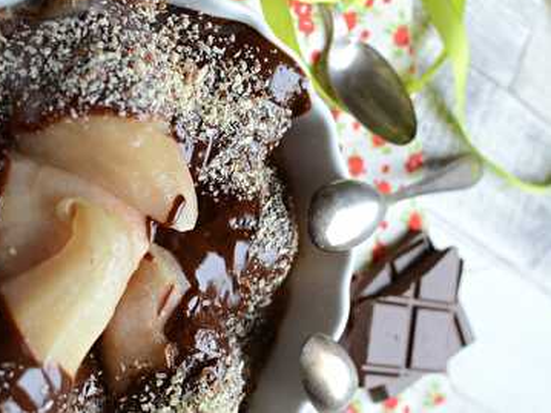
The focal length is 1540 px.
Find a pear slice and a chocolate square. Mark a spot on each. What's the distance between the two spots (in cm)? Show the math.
Pear slice: pixel (122, 163), depth ≈ 67.6 cm
Chocolate square: pixel (405, 317), depth ≈ 84.0 cm
Gap across the image ≈ 17.2 cm
Depth gap = 84.0 − 67.6 = 16.4 cm
Total distance = √(gap across the image² + depth gap²) = √(17.2² + 16.4²) = 23.8 cm
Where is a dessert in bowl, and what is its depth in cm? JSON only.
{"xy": [72, 206], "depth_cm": 66.8}
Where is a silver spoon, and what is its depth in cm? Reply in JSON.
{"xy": [369, 208], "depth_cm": 78.1}
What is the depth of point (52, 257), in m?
0.66
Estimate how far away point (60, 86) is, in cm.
67.7
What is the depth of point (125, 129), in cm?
67.9
